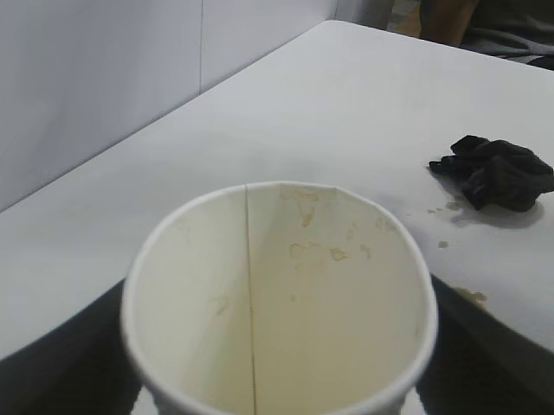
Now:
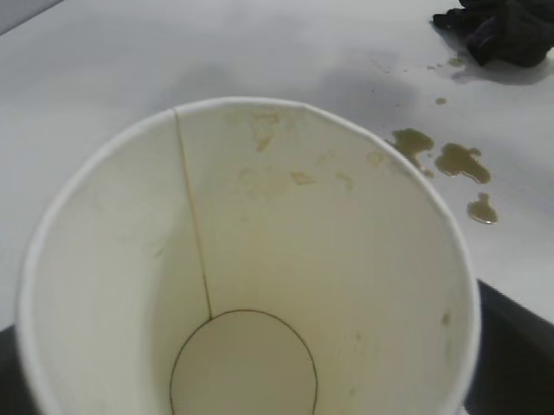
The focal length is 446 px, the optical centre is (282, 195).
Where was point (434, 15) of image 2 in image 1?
[430, 162]
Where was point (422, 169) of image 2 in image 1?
hidden
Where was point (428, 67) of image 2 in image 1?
[428, 211]
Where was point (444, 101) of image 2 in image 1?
[446, 245]
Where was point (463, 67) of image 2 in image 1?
[461, 210]
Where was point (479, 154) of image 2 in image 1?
[484, 298]
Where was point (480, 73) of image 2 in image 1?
[477, 216]
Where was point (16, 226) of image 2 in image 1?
hidden
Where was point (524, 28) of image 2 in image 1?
[511, 180]
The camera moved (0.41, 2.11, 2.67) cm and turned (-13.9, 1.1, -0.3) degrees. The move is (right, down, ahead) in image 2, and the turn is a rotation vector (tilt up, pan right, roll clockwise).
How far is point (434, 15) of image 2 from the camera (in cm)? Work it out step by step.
Same point in image 1: (430, 162)
Lens distortion: small
Corrected for the turn = (430, 162) rotated by (13.9, -1.1, 0.3) degrees = (428, 50)
Parallax in y = 50 - 15 = 35 px
Pixels from centre = 50 - 195 = -145 px
Depth = (focal length × move down - pixels from centre × move ahead) / parallax = (446 × 2.11 - (-145) × 2.67) / 35 = (941.06 - (-387.15)) / 35 = 1328.21 / 35 = 37.9 cm
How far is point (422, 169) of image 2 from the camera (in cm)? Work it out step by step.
Same point in image 1: hidden, so can't triangulate
Depth ≈ 27.3 cm
